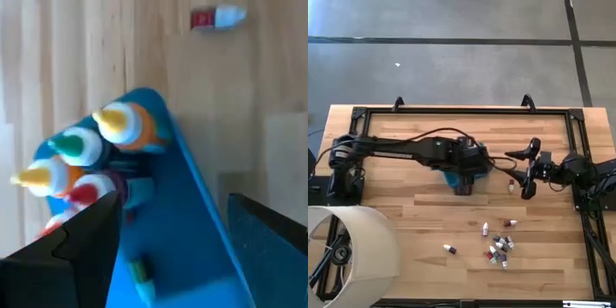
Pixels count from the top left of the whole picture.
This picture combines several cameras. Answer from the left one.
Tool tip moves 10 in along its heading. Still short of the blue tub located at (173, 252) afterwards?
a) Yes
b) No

b

